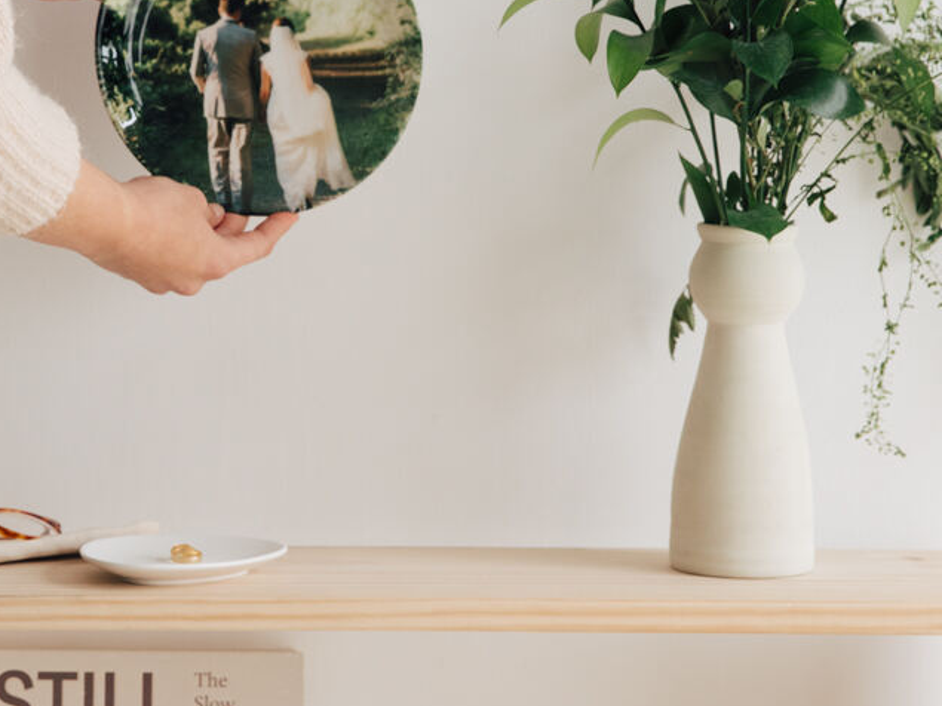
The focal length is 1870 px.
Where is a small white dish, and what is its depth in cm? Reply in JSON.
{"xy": [169, 573], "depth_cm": 111.5}
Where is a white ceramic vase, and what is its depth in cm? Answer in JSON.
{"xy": [745, 417], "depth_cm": 115.6}
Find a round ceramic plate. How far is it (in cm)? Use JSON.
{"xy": [260, 51], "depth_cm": 125.7}
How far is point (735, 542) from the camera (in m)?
1.147
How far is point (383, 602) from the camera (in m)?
1.108
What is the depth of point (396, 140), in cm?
125.9
